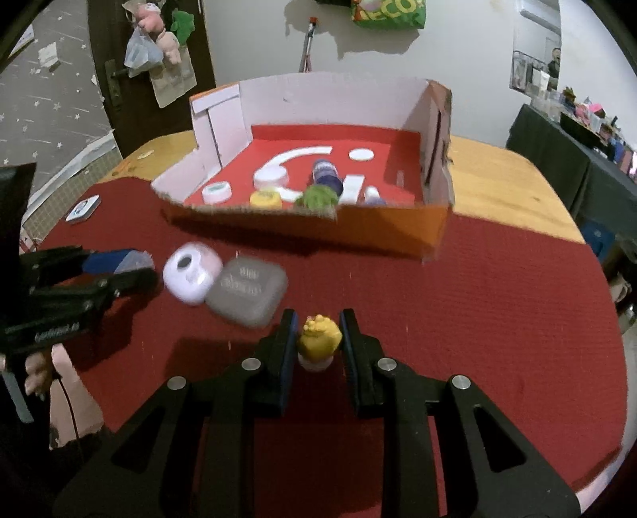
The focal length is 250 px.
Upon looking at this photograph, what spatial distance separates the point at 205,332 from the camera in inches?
5.96

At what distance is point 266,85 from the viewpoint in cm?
29.3

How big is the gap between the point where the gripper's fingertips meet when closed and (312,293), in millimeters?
40

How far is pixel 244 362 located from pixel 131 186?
43.4 cm

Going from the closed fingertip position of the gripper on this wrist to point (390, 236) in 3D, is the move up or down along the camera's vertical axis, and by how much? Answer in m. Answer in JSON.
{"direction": "up", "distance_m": 0.049}

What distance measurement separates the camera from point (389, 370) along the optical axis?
0.233ft

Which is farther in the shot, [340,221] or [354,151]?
[354,151]

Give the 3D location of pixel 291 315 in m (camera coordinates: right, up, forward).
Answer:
(-0.011, -0.028, 0.109)

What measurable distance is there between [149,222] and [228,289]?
0.188 metres

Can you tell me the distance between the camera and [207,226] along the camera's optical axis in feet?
0.749

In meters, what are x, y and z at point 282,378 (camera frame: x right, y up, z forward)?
(-0.011, -0.041, 0.073)

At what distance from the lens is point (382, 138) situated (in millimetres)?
304

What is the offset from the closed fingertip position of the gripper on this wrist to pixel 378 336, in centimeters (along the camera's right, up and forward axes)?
(3.7, -1.4, 1.3)

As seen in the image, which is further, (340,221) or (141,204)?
(141,204)

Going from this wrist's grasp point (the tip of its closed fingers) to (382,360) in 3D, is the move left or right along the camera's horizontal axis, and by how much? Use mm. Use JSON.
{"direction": "right", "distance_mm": 21}

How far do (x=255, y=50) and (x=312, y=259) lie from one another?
1520 millimetres

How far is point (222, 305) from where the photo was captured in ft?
0.479

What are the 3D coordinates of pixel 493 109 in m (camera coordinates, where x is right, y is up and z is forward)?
(0.896, 0.734, 0.840)

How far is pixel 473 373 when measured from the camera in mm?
115

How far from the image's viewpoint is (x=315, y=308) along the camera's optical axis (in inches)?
6.28

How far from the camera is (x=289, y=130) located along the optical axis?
1.099 ft

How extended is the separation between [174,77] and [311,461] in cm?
160.7

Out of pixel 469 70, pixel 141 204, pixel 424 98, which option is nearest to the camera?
pixel 424 98

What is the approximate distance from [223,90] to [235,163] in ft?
0.368

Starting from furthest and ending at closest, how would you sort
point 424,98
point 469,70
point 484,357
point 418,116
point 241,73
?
1. point 241,73
2. point 469,70
3. point 418,116
4. point 424,98
5. point 484,357

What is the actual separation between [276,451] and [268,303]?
0.090 meters

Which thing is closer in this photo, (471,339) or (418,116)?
(471,339)
